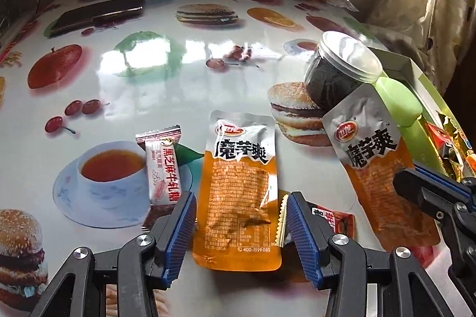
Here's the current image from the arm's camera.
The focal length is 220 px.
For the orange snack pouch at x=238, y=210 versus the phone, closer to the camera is the orange snack pouch.
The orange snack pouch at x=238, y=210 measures 52 millimeters across.
